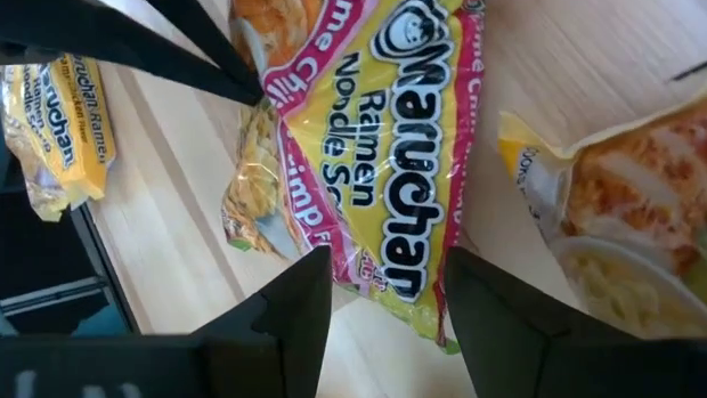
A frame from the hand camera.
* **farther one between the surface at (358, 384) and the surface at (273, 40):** the surface at (358, 384)
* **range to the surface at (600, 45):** 10.5cm
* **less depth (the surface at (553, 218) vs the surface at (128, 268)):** the surface at (553, 218)
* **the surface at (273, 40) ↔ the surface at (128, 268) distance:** 24.9cm
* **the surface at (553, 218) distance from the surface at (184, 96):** 21.4cm
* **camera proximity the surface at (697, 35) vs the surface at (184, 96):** the surface at (697, 35)
